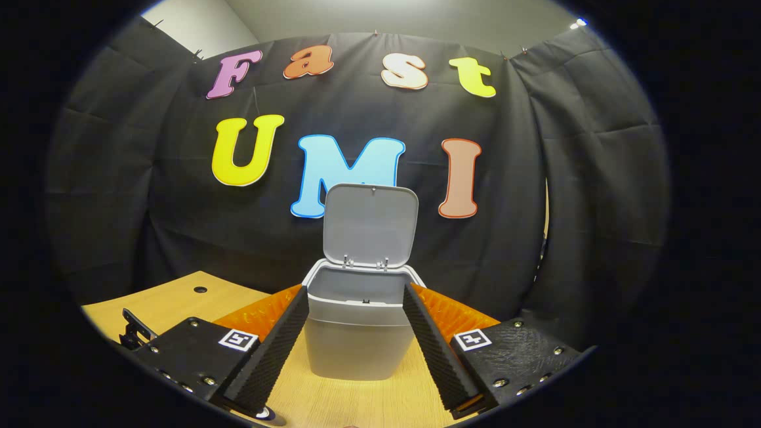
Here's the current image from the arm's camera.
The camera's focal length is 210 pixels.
As seen in the photo, which lies farther from the camera: the pale grey desktop garbage bin near (358, 331) or the lid near (370, 210)? Tell me briefly.
Answer: The lid.
Looking at the picture, what's the actual width of the lid near (370, 210)? Roughly is fine. Tell me briefly.
Answer: Approximately 193 mm.
